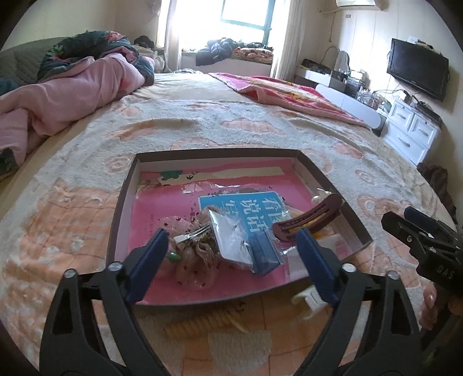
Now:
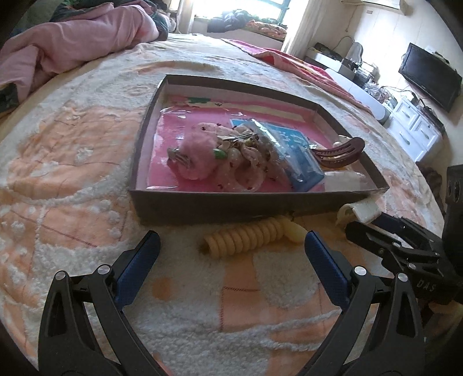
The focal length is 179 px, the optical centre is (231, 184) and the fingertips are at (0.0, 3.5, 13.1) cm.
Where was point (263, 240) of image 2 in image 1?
[212, 328]
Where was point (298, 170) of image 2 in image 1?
[252, 262]
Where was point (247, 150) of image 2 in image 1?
[200, 250]
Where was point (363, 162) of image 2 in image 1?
[345, 215]
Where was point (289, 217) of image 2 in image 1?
[238, 308]
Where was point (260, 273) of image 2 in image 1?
[212, 349]
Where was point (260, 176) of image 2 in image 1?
[212, 274]
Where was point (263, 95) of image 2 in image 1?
[237, 156]
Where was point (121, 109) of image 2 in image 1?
[103, 190]
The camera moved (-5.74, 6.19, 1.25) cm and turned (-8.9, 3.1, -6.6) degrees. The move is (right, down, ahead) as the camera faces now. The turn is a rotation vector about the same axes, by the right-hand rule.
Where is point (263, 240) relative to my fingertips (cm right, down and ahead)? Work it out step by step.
Same point in image 1: (212, 328)
Lens distortion: too large to triangulate
Depth by eye: about 11.9 cm
Right of the camera: about 2.3 cm
Down from the camera: about 3.9 cm
From the fingertips = (right, down, depth) - fingertips = (2.3, 3.9, 11.9) - (0.0, 3.5, 13.1) = (2.3, 0.4, -1.2) cm
Is that point where the fingertips would close? maybe
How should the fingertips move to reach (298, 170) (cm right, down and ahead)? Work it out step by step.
Same point in image 1: (252, 262)
Lens distortion: small
Corrected for the turn = (252, 262) rotated by (8.9, -3.1, 6.6) degrees = (234, 232)
Shift in x = 234 - 298 = -64 px
Pixels from centre = 234 - 231 = 3 px
Depth = (focal length * move right - pixels from centre * move ahead) / shift = (179 * (-5.74) - 3 * 1.25) / (-64) = (-1027.46 - 3.75) / (-64) = -1031.21 / (-64) = 16.1 cm
Right of the camera: about 6.4 cm
Down from the camera: about -1.3 cm
From the fingertips = (right, down, depth) - fingertips = (6.4, -1.3, 16.1) - (0.0, 3.5, 13.1) = (6.4, -4.8, 3.0) cm
Is that point where the fingertips would close? no
